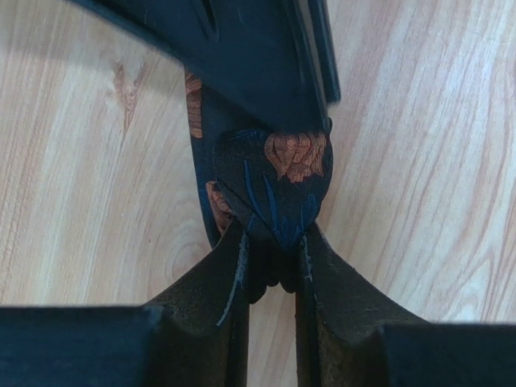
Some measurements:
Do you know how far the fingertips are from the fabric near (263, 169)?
2.1 centimeters

